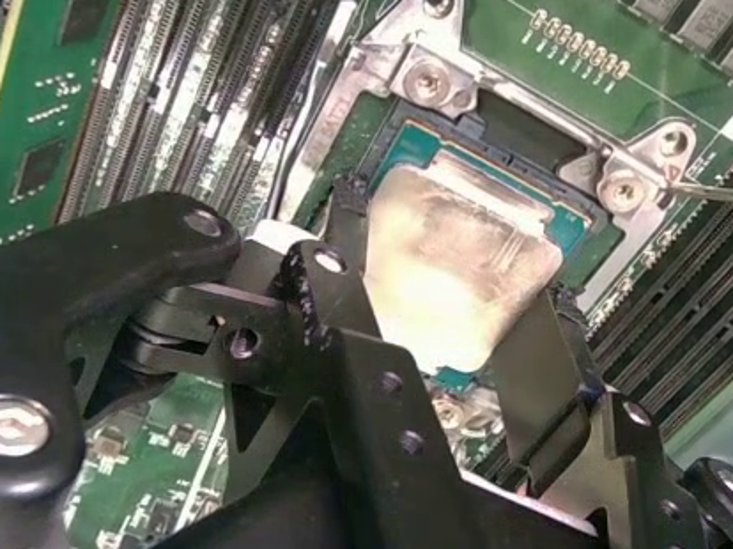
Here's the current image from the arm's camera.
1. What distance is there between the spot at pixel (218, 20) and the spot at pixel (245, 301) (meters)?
~0.059 m
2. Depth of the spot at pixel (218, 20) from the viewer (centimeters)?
~13.1 cm
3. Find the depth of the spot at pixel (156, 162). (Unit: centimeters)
~14.5 cm
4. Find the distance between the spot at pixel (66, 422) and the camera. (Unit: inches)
~2.5 in
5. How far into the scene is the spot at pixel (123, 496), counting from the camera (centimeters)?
~20.3 cm
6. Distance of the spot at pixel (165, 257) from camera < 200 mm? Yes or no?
Yes
